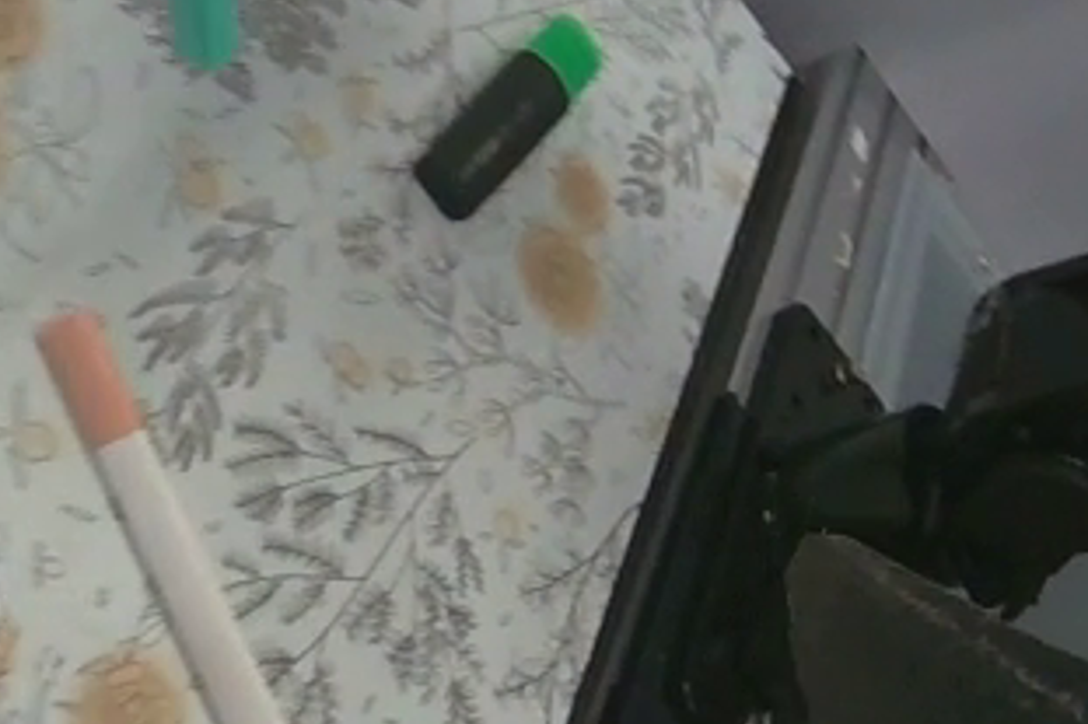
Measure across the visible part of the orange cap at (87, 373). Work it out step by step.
Physical size ≈ 3.1 cm
Opposite edges: (60, 315), (118, 438)
Apparent size = √((118 − 60)² + (438 − 315)²) = 136 px
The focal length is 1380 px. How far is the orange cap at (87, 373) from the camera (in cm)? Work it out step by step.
Distance = focal length × physical size ÷ apparent size = 1380 × 3.1 ÷ 136 = 31.5 cm
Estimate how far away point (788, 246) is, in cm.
56.9
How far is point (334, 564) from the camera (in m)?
0.349
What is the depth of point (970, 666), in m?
0.103
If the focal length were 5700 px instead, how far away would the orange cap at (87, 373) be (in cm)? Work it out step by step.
Distance = focal length × physical size ÷ apparent size = 5700 × 3.1 ÷ 136 = 129.9 cm
